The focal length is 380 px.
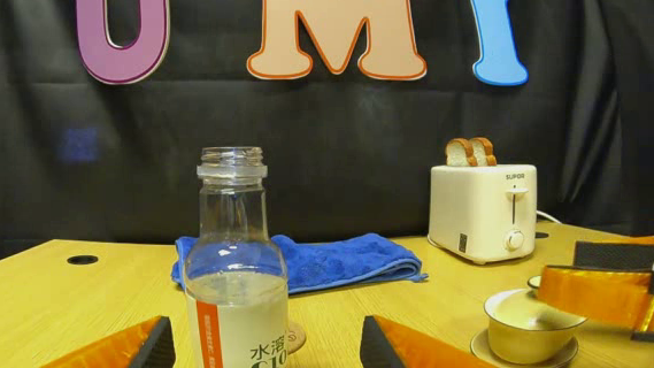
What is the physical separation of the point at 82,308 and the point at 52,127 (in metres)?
0.43

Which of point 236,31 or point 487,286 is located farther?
point 236,31

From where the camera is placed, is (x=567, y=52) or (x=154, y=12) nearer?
(x=154, y=12)

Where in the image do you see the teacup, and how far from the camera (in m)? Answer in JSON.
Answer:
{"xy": [526, 327], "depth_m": 0.210}

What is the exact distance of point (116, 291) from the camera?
39.2 cm

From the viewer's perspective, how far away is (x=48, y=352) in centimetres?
22.3

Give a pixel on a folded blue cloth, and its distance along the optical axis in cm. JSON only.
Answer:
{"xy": [339, 260], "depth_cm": 48.2}

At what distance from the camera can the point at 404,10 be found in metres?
0.63

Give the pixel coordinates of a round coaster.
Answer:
(295, 337)

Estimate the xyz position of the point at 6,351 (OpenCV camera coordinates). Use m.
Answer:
(-0.271, 0.179, 0.198)

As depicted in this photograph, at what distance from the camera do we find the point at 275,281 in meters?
0.19

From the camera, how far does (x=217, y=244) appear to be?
0.593 ft

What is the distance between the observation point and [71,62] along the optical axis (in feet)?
1.76

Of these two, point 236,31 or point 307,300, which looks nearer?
point 307,300

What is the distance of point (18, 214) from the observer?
21.57 inches

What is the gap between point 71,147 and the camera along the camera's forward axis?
56.2cm

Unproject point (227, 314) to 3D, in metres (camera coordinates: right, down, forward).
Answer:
(-0.049, 0.077, 0.173)

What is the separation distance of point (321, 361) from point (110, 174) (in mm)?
535

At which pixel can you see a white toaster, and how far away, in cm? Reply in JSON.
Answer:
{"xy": [484, 208], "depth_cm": 50.4}

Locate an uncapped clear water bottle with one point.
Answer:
(237, 294)

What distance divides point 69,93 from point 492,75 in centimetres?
84.7

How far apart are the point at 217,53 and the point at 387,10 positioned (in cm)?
33.5
